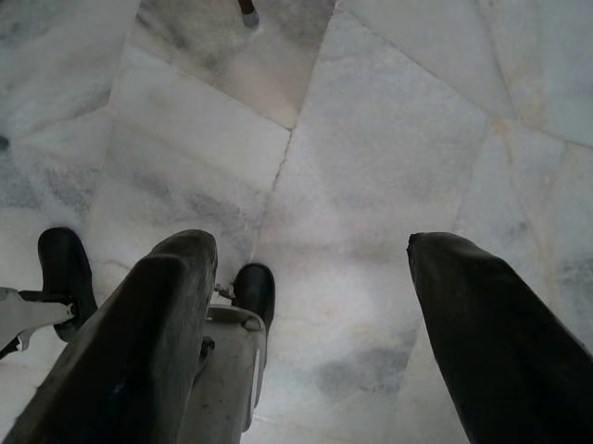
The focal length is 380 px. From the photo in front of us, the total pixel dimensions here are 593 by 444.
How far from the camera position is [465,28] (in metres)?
0.64

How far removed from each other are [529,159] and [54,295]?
0.80 metres

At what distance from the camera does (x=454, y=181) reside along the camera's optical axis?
64.3 centimetres

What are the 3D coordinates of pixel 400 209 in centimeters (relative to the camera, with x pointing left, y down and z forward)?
(-18.1, -1.7, 64.1)

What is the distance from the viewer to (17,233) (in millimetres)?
617

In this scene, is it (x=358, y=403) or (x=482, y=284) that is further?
(x=358, y=403)

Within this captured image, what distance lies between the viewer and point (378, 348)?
644mm

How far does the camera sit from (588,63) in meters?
0.65

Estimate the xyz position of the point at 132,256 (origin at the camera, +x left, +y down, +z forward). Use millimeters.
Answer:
(273, 62, 626)

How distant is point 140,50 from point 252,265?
0.41 metres

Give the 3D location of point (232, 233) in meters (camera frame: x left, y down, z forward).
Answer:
(0.106, 0.024, 0.631)

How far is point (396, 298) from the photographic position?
64.3cm

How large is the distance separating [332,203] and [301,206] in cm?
5.2

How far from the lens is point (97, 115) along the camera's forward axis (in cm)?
61.8

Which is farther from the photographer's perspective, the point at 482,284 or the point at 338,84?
the point at 338,84

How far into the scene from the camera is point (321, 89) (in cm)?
63.0

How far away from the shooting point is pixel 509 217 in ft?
2.13

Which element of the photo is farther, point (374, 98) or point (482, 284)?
point (374, 98)

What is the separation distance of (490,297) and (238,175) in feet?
1.92

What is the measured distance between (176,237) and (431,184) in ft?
1.99

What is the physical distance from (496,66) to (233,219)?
0.53 meters
